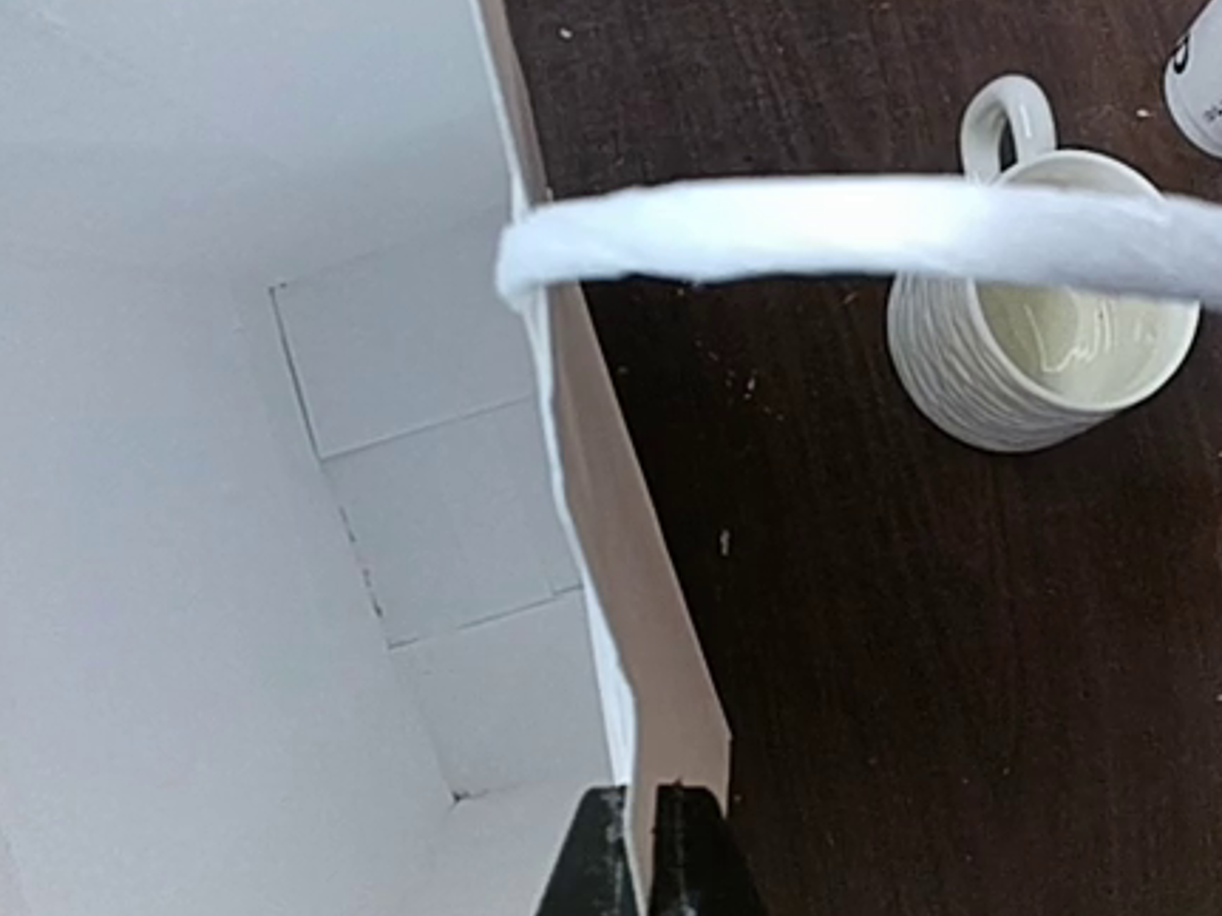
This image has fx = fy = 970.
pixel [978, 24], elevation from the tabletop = 0 mm
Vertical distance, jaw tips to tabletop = 267 mm
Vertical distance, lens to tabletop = 369 mm
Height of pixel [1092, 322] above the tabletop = 17 mm
